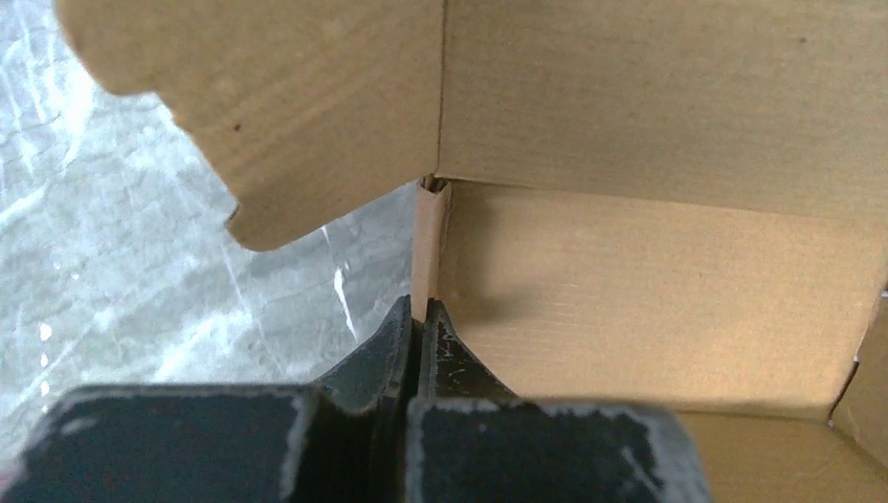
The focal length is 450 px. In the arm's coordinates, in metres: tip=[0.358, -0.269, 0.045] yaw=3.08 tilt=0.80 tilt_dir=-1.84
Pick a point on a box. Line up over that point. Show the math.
Box: pixel (639, 140)
Where the gripper would land: (411, 290)
Gap right in the picture ≈ 0.054 m
Gap up in the picture ≈ 0.052 m
Picture right, in the arm's axes = (cos(yaw), sin(yaw)) = (cos(3.08), sin(3.08)) = (-0.998, 0.062)
Picture up, in the arm's axes = (-sin(yaw), cos(yaw)) = (-0.062, -0.998)
Move = gap right × picture right + gap up × picture up = 0.054 × (-0.998, 0.062) + 0.052 × (-0.062, -0.998) = (-0.057, -0.049) m
Goal = tip + move = (0.358, -0.269) + (-0.057, -0.049) = (0.301, -0.318) m
Length of the move = √((-0.057)² + (-0.049)²) = 0.075 m
Lined up to begin with (within 0.02 m)? 0.075 ≥ 0.02, so no
